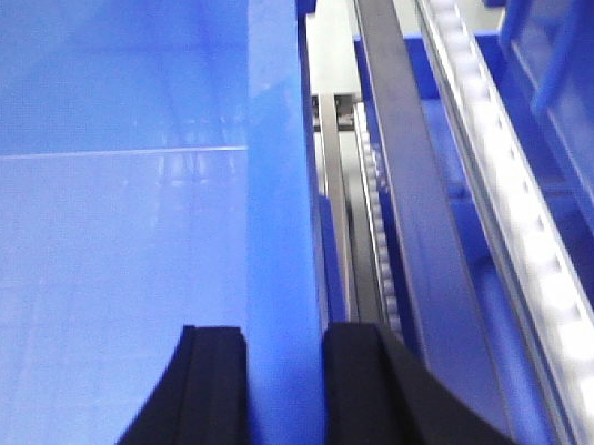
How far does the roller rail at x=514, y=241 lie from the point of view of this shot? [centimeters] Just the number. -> 41.3
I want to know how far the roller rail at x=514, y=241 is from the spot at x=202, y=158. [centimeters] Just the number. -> 23.7
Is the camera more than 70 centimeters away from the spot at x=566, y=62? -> No.
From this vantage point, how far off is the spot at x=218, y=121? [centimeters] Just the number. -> 32.7
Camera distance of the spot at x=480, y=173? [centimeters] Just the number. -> 45.8
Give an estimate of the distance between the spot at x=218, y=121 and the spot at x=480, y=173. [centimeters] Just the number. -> 23.6
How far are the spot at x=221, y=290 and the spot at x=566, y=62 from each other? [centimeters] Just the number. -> 31.8
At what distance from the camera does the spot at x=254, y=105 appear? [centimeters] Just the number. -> 15.1
